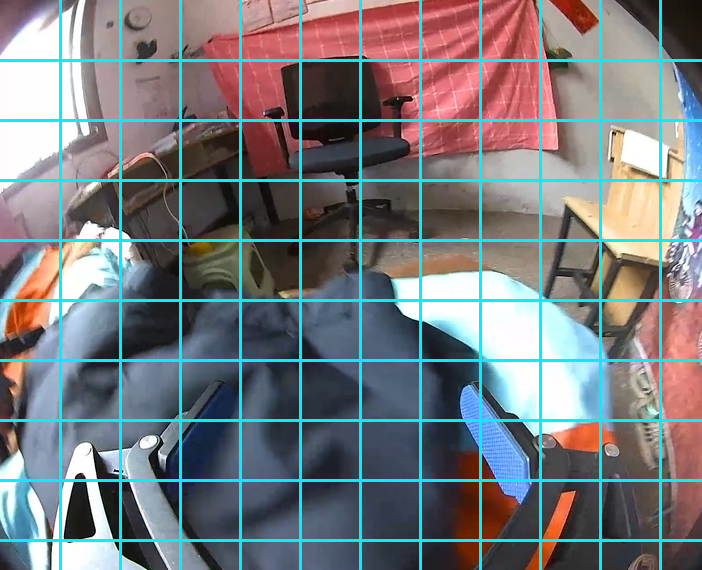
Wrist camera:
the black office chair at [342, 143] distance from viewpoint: 44.8 in
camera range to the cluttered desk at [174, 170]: 33.4 in
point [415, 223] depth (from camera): 50.0 in
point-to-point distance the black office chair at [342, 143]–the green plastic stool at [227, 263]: 29.5 in
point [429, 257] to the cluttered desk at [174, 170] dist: 45.2 in
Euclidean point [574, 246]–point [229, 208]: 86.0 in
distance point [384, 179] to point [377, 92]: 21.5 in
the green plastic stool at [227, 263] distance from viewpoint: 32.6 in
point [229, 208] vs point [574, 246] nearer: Point [574, 246]
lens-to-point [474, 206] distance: 60.1 in
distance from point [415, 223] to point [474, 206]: 21.6 in
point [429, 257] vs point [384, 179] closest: Point [429, 257]
